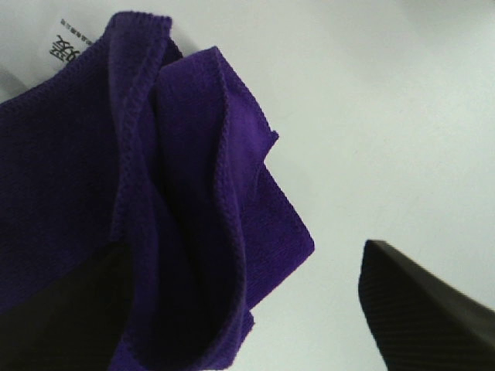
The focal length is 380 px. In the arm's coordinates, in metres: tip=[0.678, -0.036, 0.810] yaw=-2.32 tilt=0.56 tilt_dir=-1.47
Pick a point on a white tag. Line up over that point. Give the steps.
White tag: pixel (61, 49)
Where the gripper would land: (180, 236)
Gap right in the picture: about -0.058 m
Gap up in the picture: about 0.087 m
Picture right, in the arm's axes = (cos(yaw), sin(yaw)) = (cos(-2.32), sin(-2.32)) = (-0.681, -0.732)
Picture up, in the arm's axes = (-sin(yaw), cos(yaw)) = (0.732, -0.681)
Move = gap right * picture right + gap up * picture up = -0.058 * (-0.681, -0.732) + 0.087 * (0.732, -0.681) = (0.103, -0.017) m
Target = tip + move = (0.678, -0.036) + (0.103, -0.017) = (0.781, -0.053) m
Length of the move = sqrt(0.103^2 + (-0.017)^2) = 0.104 m
Already lined up (within 0.02 m)? 0.104 >= 0.02, so no
